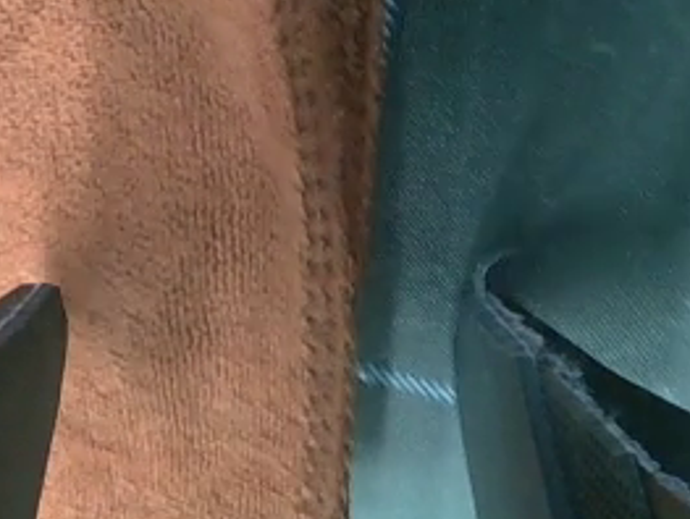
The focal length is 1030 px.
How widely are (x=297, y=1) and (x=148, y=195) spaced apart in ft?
0.13

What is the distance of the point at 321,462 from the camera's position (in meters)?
0.15

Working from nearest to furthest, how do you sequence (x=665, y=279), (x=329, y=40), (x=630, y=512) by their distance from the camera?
(x=630, y=512)
(x=329, y=40)
(x=665, y=279)

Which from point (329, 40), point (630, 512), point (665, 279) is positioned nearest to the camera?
point (630, 512)

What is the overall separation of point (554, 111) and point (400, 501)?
7.4 centimetres

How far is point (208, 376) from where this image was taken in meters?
0.15

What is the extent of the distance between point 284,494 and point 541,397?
0.06 m

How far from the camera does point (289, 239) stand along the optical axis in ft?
0.45

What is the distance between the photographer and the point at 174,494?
164 millimetres

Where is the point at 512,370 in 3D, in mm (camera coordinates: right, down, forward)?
(20, 13, 125)

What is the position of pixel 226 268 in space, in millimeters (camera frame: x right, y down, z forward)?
(-17, 1, 144)

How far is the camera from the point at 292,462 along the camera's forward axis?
155mm

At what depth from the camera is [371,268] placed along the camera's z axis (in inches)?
6.18

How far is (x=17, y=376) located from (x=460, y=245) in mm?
65

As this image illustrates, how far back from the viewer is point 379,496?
0.18 metres

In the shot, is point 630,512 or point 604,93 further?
point 604,93

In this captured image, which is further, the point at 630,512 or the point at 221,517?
the point at 221,517

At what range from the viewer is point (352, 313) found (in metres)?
0.14

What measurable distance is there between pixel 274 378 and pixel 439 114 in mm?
45

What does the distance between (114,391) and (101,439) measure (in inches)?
0.40

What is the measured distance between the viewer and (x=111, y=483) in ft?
0.55

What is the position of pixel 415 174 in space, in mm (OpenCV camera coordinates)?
(10, -12, 148)

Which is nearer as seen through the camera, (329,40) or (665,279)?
(329,40)
